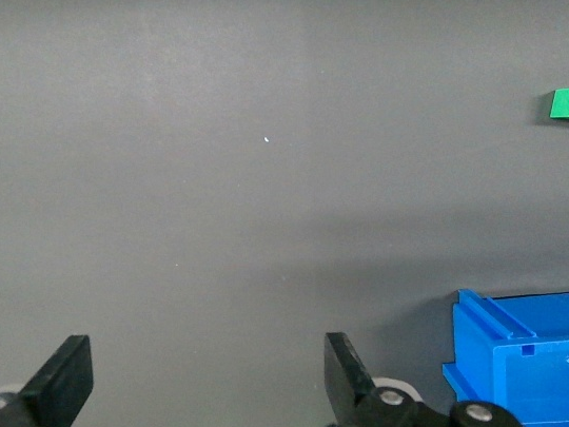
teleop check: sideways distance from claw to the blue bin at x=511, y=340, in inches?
right 12.4
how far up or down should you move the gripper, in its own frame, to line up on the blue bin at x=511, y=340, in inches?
down 4.3
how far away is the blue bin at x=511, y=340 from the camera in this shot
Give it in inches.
17.6
